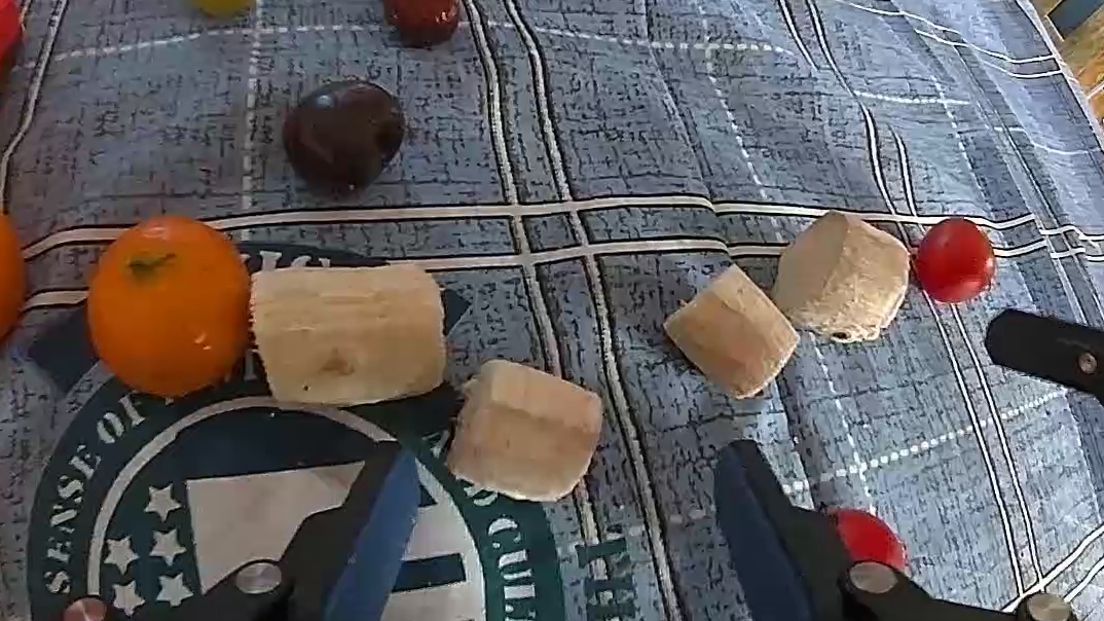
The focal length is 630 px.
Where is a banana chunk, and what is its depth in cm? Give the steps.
Location: (526, 429)
Edge pixels: (460, 415), (594, 452)
Apparent size = √((594 - 460)² + (452 - 415)²) = 139 px
Physical size ≈ 2.7 cm
Distance from the camera = focal length × physical size / apparent size = 630 × 2.7 / 139 = 12.2 cm
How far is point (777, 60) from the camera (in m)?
0.234
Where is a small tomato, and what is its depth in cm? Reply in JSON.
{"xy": [869, 536], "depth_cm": 13.0}
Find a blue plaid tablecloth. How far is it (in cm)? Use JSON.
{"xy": [698, 80], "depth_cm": 21.4}
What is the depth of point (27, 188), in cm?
11.5
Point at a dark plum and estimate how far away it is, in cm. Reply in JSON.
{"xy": [344, 134], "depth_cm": 13.6}
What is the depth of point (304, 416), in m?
0.124
